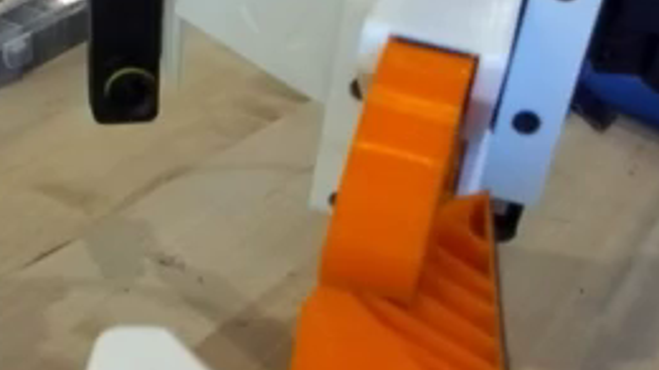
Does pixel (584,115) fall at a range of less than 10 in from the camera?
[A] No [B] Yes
A
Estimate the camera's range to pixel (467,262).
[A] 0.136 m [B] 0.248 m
A
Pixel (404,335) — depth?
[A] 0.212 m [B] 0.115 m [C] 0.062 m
B
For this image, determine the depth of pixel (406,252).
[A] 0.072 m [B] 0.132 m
B
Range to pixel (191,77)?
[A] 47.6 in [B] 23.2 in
B
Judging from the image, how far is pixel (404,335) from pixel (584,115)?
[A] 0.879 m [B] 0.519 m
B
